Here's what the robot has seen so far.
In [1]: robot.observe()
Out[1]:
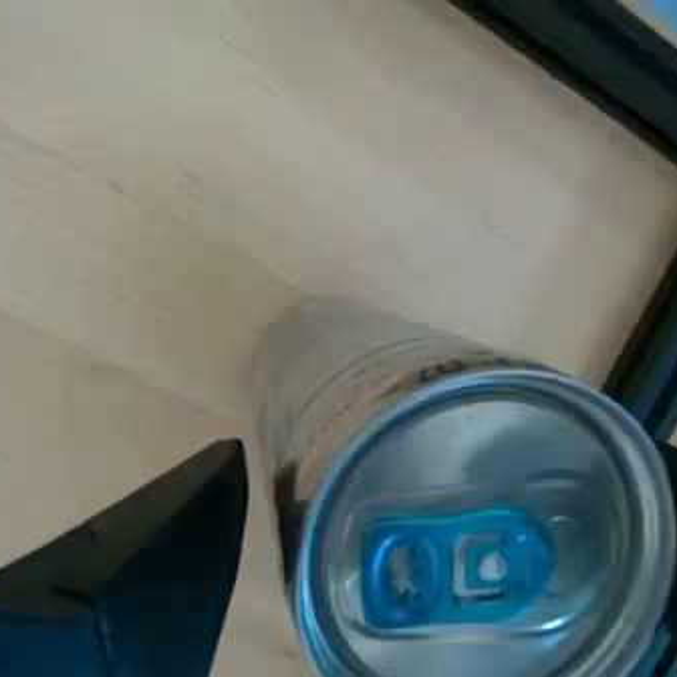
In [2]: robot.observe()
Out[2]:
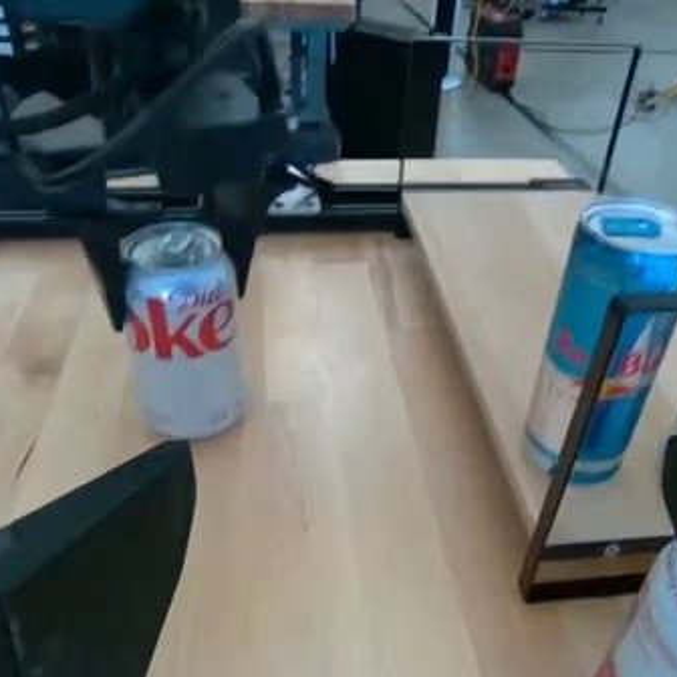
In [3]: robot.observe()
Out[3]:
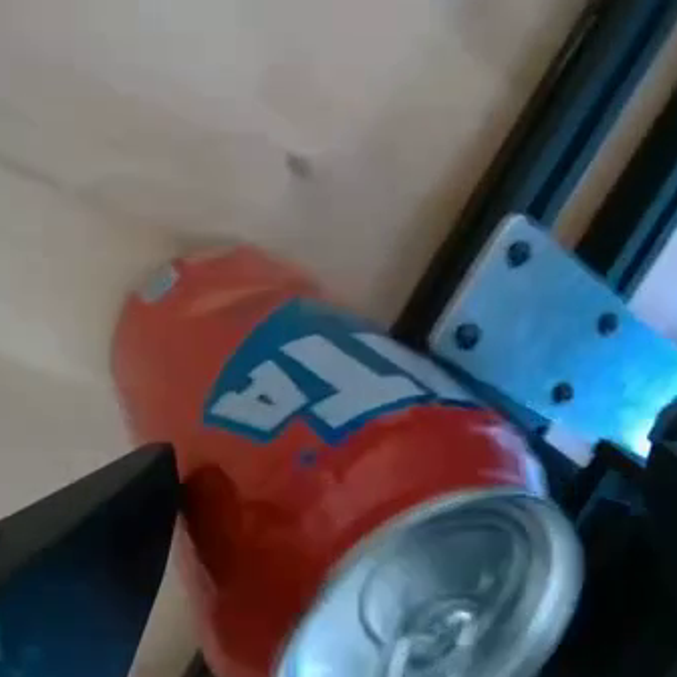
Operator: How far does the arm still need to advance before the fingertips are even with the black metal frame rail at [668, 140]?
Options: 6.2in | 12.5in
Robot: 6.2in
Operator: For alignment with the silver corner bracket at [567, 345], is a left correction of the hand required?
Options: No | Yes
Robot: No
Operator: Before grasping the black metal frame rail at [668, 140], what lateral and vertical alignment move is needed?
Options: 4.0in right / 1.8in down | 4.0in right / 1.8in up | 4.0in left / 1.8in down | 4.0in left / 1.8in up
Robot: 4.0in right / 1.8in up
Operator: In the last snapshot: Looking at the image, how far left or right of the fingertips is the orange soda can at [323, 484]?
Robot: 0.6in left
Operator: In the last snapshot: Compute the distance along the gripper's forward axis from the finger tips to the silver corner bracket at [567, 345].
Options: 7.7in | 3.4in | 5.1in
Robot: 5.1in
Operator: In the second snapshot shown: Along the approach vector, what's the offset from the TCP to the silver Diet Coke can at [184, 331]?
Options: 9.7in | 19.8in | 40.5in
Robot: 9.7in
